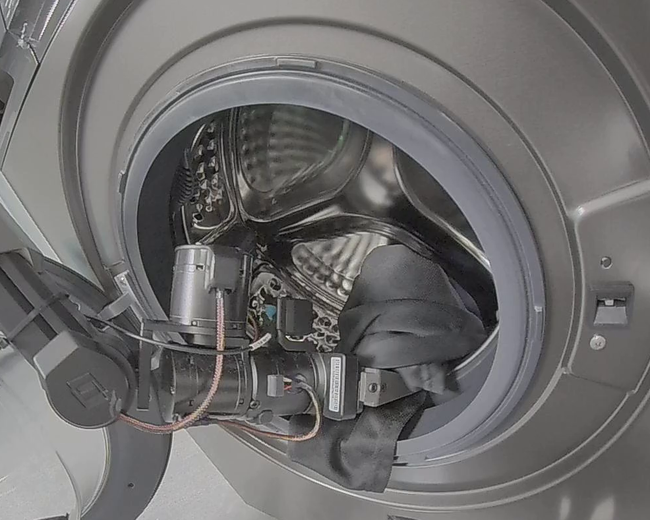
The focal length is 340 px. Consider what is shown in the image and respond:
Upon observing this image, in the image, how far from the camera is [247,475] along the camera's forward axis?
44.3cm

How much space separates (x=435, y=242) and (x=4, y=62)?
0.501 meters

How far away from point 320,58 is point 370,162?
310 mm

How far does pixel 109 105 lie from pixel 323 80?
0.157 m

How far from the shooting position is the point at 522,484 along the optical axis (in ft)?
0.716

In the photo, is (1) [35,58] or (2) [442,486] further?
(2) [442,486]

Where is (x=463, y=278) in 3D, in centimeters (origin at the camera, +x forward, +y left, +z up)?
(48.1, -19.0, -1.9)

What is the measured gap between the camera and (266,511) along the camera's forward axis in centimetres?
51.4

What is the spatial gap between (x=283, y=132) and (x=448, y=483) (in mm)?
471

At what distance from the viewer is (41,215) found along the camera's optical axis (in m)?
0.304

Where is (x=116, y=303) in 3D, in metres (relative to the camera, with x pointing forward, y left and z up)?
(0.311, 0.214, -0.038)

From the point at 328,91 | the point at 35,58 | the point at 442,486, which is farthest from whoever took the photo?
the point at 442,486

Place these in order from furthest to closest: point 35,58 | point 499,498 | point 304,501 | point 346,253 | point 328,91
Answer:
point 346,253 > point 304,501 > point 499,498 > point 35,58 > point 328,91

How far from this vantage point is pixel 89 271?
32.5 centimetres

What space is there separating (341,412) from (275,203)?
1.272ft

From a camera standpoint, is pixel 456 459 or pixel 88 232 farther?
pixel 88 232

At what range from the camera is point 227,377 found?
0.209 meters

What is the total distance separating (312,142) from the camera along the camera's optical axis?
0.480 metres

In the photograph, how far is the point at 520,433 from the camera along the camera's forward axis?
20.4cm

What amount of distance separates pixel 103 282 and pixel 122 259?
54mm

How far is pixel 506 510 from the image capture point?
0.234 m

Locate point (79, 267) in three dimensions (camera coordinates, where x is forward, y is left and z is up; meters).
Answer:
(0.331, 0.277, 0.004)

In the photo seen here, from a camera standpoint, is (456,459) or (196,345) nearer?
(196,345)
